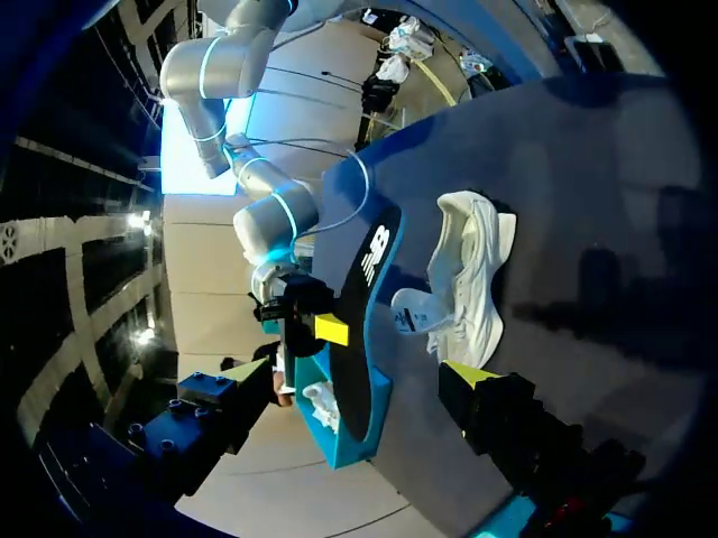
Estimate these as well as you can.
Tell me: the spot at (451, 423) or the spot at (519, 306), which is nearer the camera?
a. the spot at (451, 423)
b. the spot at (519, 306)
b

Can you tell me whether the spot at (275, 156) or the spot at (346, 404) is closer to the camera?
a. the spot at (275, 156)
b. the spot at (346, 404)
b

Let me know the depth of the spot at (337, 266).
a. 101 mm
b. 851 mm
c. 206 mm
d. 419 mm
b

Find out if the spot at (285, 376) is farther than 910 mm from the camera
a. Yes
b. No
a

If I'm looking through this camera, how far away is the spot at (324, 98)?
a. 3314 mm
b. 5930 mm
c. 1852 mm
c

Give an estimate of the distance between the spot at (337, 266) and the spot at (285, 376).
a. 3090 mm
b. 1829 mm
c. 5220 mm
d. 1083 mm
d

